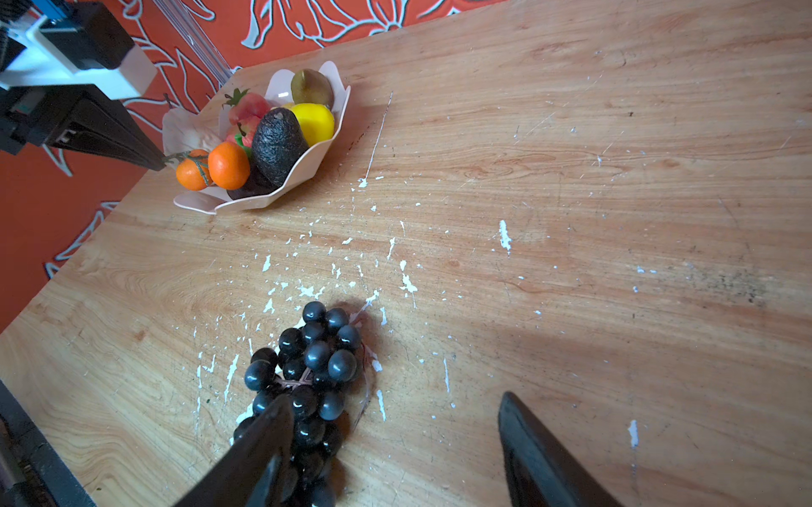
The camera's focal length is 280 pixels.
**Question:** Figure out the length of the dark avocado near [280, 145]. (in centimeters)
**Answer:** Roughly 6.6 cm.

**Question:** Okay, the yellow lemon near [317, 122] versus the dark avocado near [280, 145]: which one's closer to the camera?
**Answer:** The dark avocado.

